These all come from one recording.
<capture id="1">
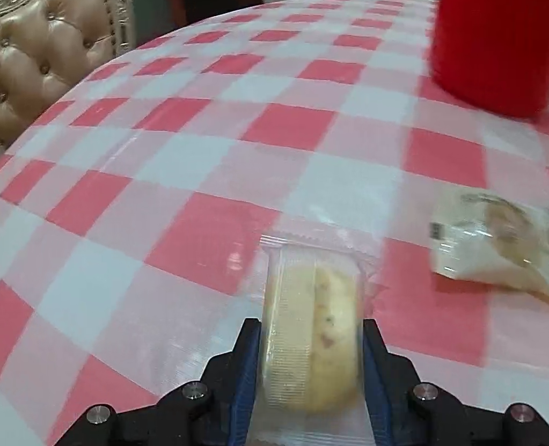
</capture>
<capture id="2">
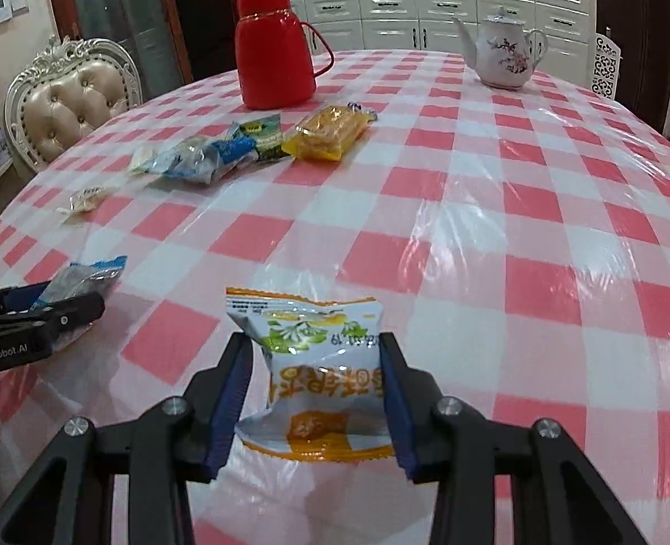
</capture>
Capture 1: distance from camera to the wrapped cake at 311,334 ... 103 millimetres
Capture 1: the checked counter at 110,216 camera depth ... 189 millimetres
